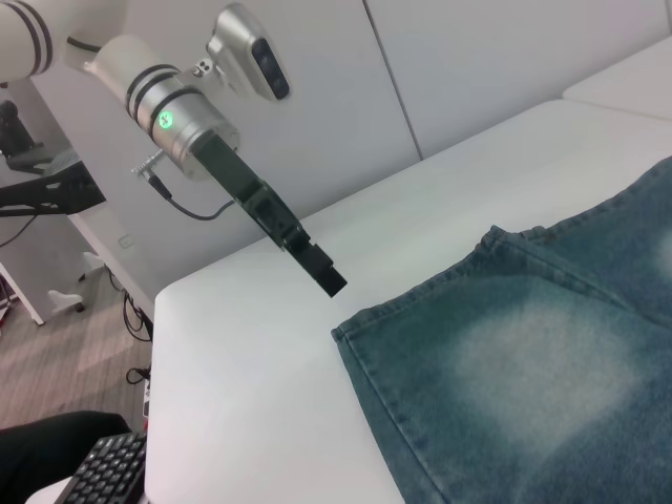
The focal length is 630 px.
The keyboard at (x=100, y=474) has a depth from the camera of 61.5 centimetres.
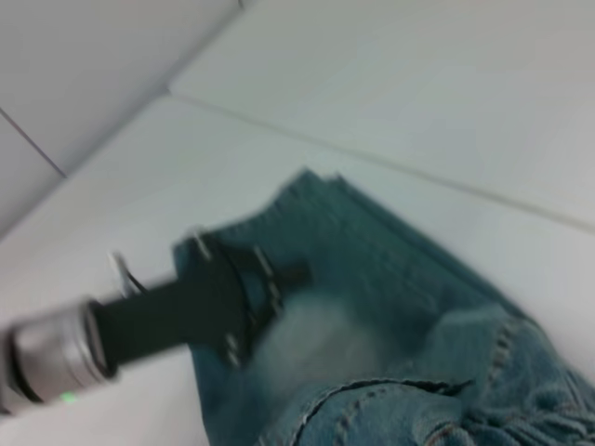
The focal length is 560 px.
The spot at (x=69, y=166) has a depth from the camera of 80.8 centimetres.
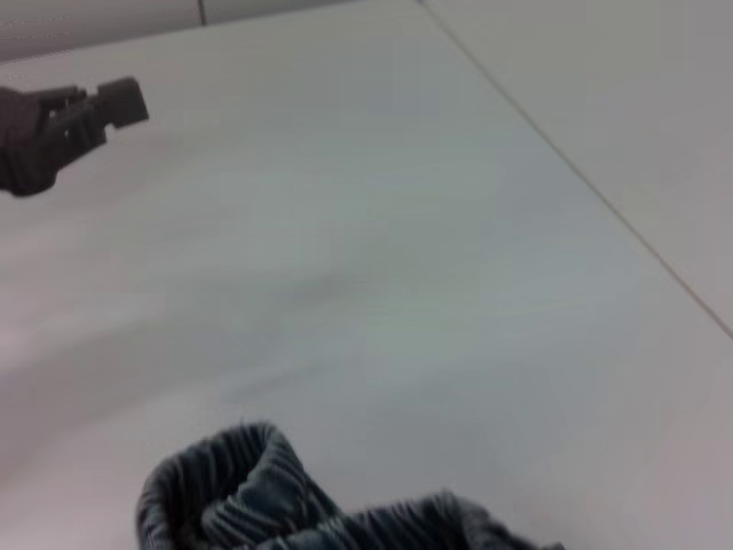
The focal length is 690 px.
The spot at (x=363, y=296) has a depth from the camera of 40.0 centimetres.
